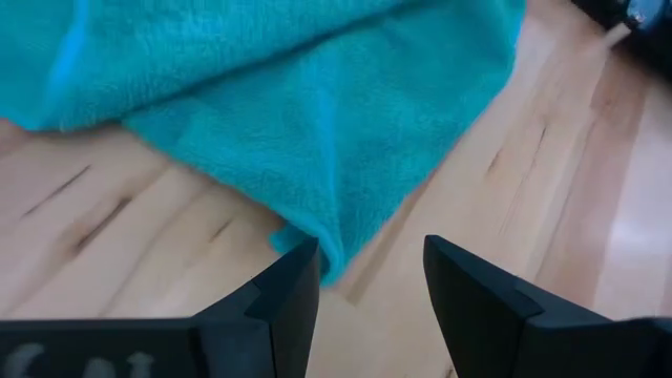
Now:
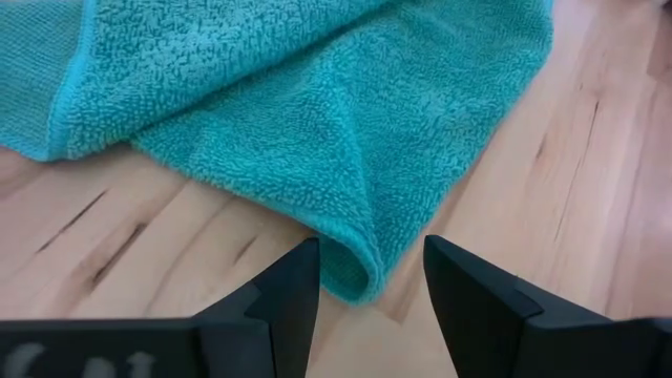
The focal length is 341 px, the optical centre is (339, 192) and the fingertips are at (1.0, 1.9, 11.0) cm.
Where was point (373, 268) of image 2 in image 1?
[335, 257]
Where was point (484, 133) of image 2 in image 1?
[445, 145]
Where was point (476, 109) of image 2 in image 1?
[440, 123]
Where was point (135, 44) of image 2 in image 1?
[131, 26]
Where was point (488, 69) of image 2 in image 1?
[455, 88]
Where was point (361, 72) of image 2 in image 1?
[343, 78]
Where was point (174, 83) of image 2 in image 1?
[168, 69]
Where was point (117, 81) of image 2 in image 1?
[112, 60]
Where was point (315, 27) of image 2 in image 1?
[303, 31]
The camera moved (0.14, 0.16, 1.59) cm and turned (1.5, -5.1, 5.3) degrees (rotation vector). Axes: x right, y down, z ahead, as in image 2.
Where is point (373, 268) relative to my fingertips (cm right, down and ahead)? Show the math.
In image 1: (335, 257)
Lens distortion: small
Without the rotation = (335, 257) rotated by (-1.5, 5.1, -5.3) degrees = (372, 265)
Shift in y = 265 - 268 = -3 px, too small to triangulate
Depth ≈ 10.8 cm
Right of the camera = (x - centre x) × depth / focal length = (373 - 339) × 10.8 / 341 = 1.1 cm
Down from the camera = (y - centre y) × depth / focal length = (268 - 192) × 10.8 / 341 = 2.4 cm
From the fingertips = (right, down, depth) - fingertips = (1.1, 2.4, 10.8) - (1.0, 1.9, 11.0) = (0.1, 0.5, -0.2) cm
Between the fingers? yes
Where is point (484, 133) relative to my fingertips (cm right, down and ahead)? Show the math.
In image 1: (445, 145)
Lens distortion: small
Without the rotation = (445, 145) rotated by (-1.5, 5.1, -5.3) degrees = (474, 141)
Shift in x = 474 - 484 = -10 px
Pixels from centre = 474 - 339 = 135 px
Depth = (focal length × move right - pixels from centre × move ahead) / shift = (341 × 0.14 - 135 × 1.59) / (-10) = (47.74 - 214.65) / (-10) = -166.91 / (-10) = 16.7 cm
Right of the camera = (x - centre x) × depth / focal length = (484 - 339) × 16.7 / 341 = 7.1 cm
Down from the camera = (y - centre y) × depth / focal length = (133 - 192) × 16.7 / 341 = -2.9 cm
From the fingertips = (right, down, depth) - fingertips = (7.1, -2.9, 16.7) - (1.0, 1.9, 11.0) = (6.1, -4.8, 5.7) cm
Between the fingers? no
